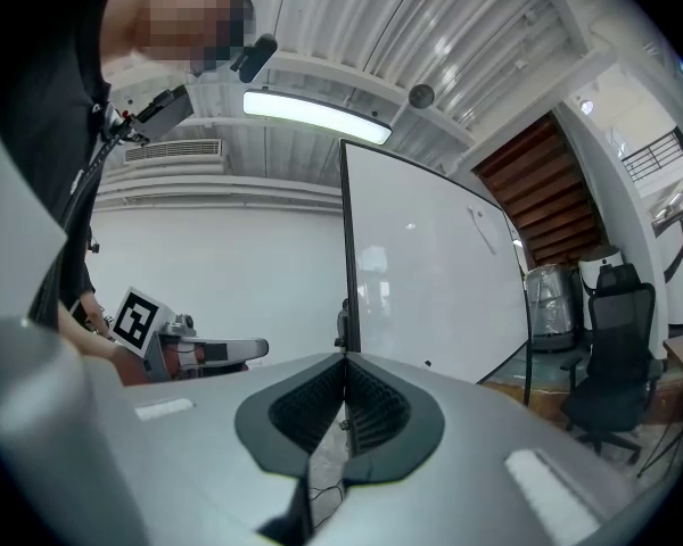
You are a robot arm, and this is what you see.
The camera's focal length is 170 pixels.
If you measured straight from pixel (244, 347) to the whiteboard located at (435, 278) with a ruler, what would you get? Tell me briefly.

Best guess: 0.52 metres.

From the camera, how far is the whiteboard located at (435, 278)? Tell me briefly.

The whiteboard located at (435, 278) sits about 0.50 metres away.

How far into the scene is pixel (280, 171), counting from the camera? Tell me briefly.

Approximately 2.01 metres.

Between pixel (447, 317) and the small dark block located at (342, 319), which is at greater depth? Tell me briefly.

Pixel (447, 317) is the farther one.

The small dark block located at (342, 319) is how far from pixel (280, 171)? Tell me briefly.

Looks like 2.33 metres.

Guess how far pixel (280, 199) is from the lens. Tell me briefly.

The camera is 2.23 metres from pixel (280, 199).

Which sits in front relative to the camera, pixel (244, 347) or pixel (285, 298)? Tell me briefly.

Pixel (244, 347), it seems.

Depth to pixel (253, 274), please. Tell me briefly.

Around 2.04 metres.

